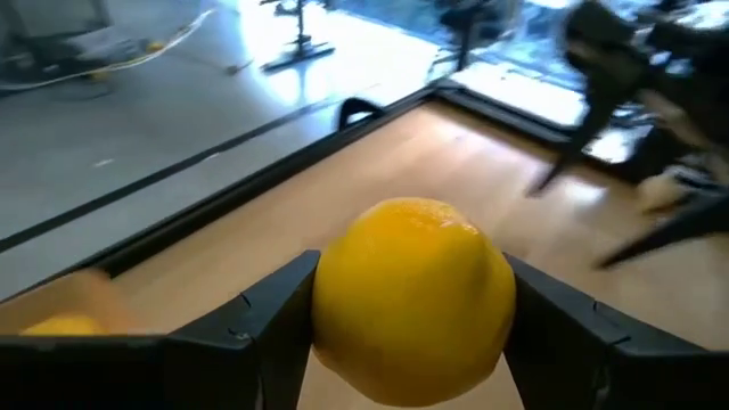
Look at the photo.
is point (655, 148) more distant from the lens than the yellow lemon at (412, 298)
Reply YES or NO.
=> YES
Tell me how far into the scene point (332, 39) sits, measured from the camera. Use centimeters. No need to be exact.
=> 339 cm
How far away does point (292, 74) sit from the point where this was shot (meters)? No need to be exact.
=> 2.76 m
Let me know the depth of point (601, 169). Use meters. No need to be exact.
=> 0.56 m
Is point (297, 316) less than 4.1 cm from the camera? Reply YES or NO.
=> NO
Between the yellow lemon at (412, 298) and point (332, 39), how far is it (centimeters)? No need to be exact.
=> 369 cm
